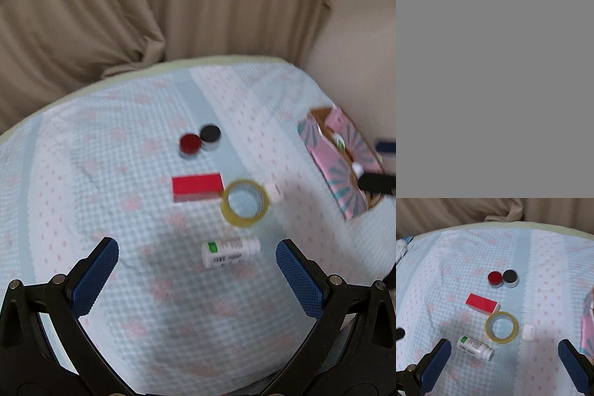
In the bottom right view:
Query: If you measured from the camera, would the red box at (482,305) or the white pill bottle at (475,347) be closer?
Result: The white pill bottle
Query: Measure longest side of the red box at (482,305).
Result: 4.5 in
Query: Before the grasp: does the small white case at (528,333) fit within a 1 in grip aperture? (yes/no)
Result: No
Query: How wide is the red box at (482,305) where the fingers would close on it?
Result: 1.8 in
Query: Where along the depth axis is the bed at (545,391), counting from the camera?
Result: 11.6 in
